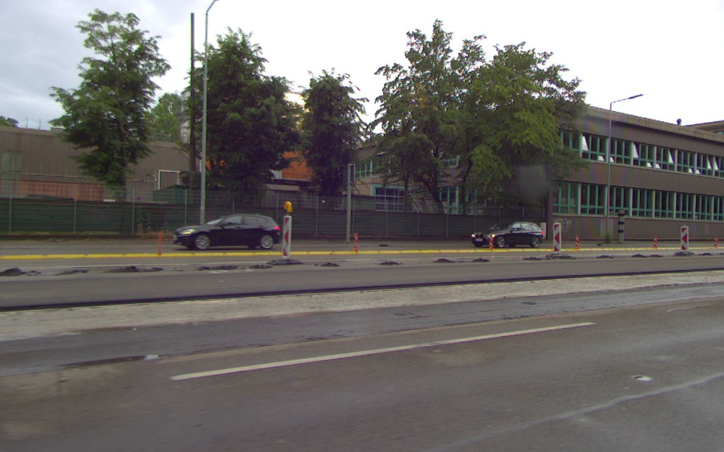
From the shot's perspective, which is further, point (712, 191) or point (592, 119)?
point (712, 191)

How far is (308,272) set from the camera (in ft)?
37.8

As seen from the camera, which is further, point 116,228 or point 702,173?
point 702,173

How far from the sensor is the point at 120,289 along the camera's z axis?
27.9 ft

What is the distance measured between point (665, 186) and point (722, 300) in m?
45.3

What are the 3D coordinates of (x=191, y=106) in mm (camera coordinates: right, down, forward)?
(-8730, -5896, 25857)

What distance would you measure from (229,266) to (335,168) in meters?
17.4

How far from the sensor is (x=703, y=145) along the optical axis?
177ft

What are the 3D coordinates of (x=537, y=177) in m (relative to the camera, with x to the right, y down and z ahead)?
(12.31, -3.29, 37.13)

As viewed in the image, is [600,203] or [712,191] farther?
[712,191]

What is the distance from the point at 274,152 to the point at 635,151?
1396 inches

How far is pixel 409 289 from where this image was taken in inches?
410

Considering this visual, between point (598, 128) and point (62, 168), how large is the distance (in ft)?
144

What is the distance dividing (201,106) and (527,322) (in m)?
19.0

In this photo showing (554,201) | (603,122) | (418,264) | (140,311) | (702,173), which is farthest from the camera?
(702,173)

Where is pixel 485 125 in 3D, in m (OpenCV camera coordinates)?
(7.80, -6.19, 33.42)

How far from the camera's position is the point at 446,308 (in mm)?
8478

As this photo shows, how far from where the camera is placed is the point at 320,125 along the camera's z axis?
29.1 meters

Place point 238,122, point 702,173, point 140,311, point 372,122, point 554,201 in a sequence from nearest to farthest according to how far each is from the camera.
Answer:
1. point 140,311
2. point 238,122
3. point 372,122
4. point 554,201
5. point 702,173

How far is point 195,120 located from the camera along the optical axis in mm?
26961

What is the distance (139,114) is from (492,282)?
2226cm

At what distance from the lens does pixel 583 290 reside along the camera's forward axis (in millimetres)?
11239

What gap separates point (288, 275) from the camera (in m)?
11.1
